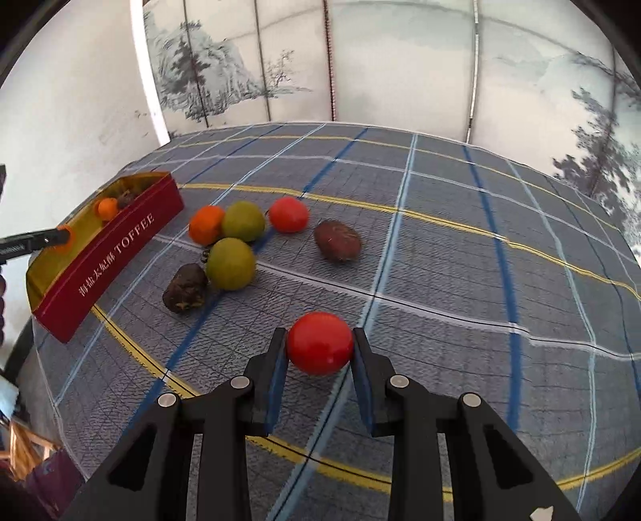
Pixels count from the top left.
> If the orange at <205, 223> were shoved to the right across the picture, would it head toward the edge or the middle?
the middle
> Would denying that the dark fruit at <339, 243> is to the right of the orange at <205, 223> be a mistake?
yes
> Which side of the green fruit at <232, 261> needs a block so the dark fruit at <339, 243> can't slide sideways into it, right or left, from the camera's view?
right
